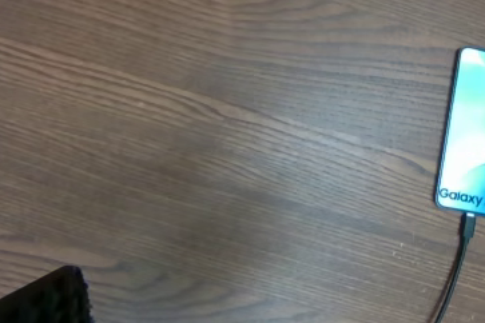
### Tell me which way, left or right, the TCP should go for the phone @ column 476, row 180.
right

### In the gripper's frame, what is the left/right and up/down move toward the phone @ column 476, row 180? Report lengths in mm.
right by 169, down by 146

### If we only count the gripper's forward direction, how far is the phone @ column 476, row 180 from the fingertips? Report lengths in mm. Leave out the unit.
280

